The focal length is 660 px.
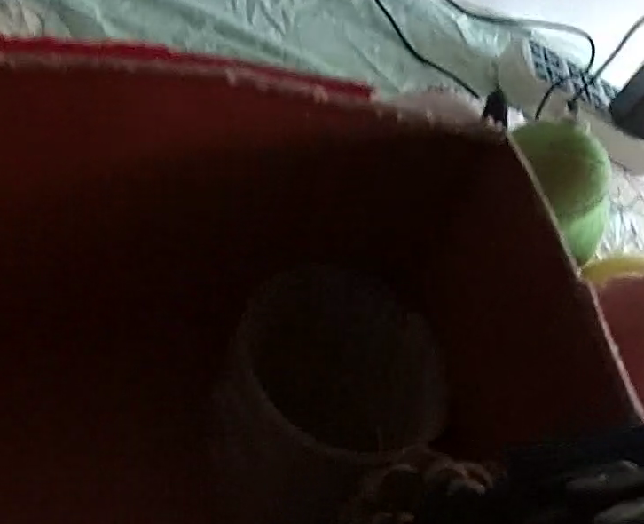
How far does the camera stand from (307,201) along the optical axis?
0.23 m

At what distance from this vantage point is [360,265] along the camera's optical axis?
0.873ft

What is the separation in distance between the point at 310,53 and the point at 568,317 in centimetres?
33.2

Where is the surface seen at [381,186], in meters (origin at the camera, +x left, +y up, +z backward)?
(-0.021, 0.027, -0.233)

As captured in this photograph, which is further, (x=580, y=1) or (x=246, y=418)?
(x=580, y=1)

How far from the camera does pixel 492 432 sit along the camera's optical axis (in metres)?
0.22

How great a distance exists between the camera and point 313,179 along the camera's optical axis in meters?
0.22

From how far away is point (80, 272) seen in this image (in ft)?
0.75

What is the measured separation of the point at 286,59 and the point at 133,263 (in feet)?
0.84

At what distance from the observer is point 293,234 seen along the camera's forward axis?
0.24 m

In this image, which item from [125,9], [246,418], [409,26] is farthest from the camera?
[409,26]

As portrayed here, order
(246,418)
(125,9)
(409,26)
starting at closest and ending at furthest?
(246,418) → (125,9) → (409,26)

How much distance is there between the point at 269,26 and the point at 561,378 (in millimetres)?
365

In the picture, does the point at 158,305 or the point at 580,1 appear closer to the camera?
the point at 158,305

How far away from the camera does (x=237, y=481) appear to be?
8.81 inches

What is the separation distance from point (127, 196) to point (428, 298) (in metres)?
0.12

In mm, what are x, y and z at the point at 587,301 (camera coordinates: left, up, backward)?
(-77, -10, -182)

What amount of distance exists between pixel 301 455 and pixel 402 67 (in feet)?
1.20

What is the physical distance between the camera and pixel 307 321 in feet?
0.82

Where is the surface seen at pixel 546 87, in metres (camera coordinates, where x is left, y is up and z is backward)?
(-0.179, 0.150, -0.515)

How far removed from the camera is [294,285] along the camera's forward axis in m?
0.24

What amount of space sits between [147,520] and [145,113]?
13.5 centimetres

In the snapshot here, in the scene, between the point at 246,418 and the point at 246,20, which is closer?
the point at 246,418
